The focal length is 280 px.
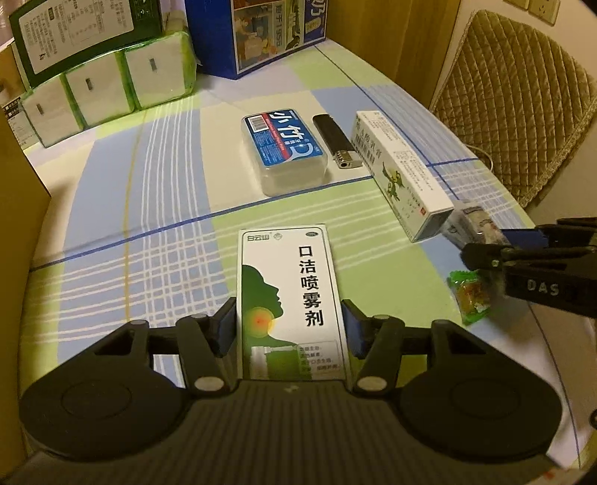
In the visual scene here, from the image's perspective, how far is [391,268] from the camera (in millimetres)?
193

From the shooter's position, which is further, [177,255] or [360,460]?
[177,255]

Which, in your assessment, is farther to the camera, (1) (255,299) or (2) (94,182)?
(2) (94,182)

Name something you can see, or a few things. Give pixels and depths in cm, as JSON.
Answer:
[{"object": "spray box", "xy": [291, 299], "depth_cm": 14.1}, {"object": "checked tablecloth", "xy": [149, 209], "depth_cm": 21.7}]

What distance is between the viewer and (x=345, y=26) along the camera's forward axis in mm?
511

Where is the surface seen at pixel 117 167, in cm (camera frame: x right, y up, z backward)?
(-18.4, 7.3, -24.7)

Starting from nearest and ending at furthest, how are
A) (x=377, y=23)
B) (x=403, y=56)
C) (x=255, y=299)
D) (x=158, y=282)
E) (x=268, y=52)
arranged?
(x=255, y=299) → (x=158, y=282) → (x=268, y=52) → (x=377, y=23) → (x=403, y=56)

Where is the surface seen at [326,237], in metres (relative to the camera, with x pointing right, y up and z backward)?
(0.021, -0.001, -0.164)

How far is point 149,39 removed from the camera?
24.4 cm

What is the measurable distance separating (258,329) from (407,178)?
0.149 m

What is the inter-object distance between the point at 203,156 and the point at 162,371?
0.640 feet

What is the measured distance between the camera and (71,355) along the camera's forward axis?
0.463 feet

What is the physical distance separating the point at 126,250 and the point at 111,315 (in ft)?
0.181

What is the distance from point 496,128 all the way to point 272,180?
0.682 metres

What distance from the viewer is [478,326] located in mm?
164

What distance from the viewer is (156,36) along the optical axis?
0.245 metres

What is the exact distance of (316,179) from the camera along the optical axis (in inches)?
9.13

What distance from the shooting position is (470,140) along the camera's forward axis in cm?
63.6
